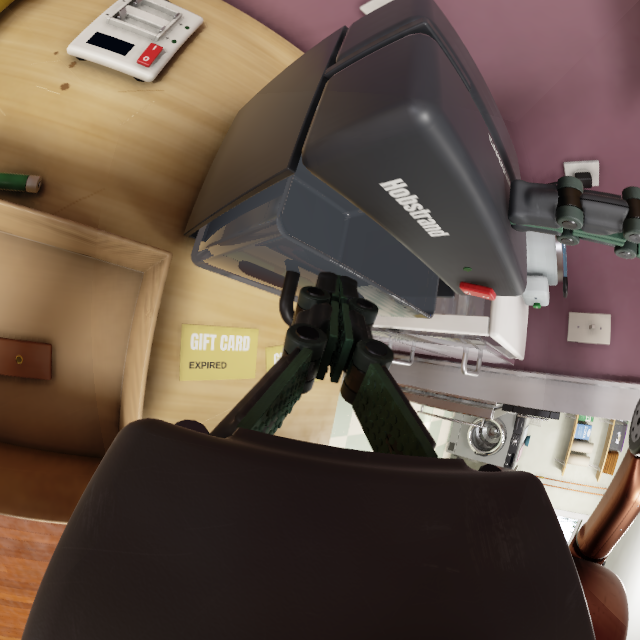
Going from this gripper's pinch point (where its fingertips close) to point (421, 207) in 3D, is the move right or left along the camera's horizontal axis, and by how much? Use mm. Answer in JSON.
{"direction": "right", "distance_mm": 40}

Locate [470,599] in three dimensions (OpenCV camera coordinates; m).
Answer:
(0.022, 0.041, 0.024)

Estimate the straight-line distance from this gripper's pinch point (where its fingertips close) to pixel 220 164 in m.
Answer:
0.163

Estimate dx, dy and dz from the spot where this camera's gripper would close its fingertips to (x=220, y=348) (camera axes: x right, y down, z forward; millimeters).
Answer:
(-107, 38, 107)

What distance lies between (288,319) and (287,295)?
0.053 feet

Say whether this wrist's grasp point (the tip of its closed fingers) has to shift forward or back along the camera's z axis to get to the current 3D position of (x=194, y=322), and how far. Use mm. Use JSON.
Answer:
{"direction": "forward", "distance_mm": 89}

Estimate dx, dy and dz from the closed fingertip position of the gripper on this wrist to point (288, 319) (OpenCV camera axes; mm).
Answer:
(-29, 9, 24)

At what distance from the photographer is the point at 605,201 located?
0.086 metres

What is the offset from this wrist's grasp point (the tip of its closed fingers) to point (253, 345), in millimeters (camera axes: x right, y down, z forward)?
(-79, 36, 133)

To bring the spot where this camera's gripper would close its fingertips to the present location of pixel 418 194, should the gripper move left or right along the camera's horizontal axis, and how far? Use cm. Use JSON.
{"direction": "right", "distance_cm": 3.6}

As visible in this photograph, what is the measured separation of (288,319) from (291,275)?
0.097ft

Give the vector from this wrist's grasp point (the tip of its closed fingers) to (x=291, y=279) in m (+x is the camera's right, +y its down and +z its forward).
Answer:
(-0.027, -0.018, 0.024)

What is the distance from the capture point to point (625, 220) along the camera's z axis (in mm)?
80

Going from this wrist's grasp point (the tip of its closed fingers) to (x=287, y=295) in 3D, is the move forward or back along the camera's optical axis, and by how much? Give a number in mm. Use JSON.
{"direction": "forward", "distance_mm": 22}

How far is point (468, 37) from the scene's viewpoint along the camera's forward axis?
0.229 metres

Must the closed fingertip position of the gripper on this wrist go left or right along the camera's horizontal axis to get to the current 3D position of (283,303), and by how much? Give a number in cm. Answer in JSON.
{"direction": "left", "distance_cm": 3.2}

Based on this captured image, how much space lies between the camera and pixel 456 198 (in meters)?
0.110

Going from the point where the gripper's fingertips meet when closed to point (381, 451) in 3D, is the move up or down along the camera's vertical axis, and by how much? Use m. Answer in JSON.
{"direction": "down", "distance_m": 0.055}

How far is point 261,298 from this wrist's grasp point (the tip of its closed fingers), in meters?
0.156
